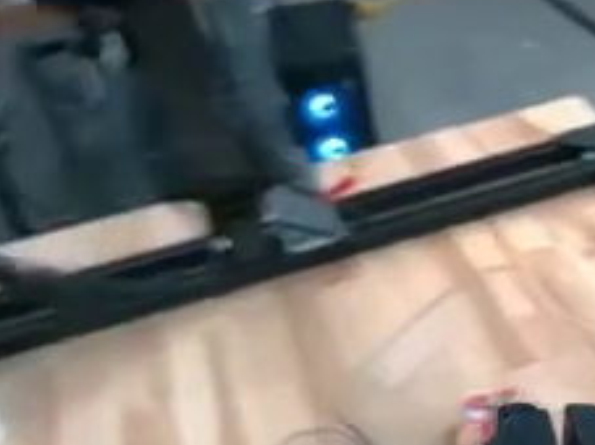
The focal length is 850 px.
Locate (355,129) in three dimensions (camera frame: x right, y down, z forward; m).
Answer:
(0.156, -0.239, 2.263)

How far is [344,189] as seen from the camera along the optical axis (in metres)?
0.883

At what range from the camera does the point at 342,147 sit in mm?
2284

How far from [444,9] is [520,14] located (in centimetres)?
36.4

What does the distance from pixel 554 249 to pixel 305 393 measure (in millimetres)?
258

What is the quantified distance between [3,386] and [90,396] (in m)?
0.080

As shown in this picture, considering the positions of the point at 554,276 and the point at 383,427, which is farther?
the point at 554,276

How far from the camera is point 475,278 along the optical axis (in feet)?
2.388

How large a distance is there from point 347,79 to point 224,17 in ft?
1.173

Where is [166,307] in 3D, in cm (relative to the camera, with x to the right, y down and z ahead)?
(-10.9, 7.5, 78.4)

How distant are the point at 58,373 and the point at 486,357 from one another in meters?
0.348

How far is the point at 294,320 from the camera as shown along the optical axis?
73.3 centimetres

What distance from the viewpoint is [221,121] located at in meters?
0.693

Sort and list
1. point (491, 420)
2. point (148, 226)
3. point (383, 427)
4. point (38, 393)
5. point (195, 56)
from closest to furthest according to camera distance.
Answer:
point (491, 420), point (383, 427), point (195, 56), point (38, 393), point (148, 226)

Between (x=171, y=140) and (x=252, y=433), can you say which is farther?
(x=171, y=140)

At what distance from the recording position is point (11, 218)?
1.939 metres

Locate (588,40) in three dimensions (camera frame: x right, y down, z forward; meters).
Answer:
(1.123, -0.716, 3.238)

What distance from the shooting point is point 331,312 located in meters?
0.733

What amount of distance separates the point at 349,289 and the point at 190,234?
0.639 feet

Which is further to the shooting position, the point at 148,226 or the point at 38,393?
the point at 148,226

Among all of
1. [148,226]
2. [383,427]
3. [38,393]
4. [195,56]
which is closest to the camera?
[383,427]

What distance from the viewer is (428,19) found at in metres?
3.721

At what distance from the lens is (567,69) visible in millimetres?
3066
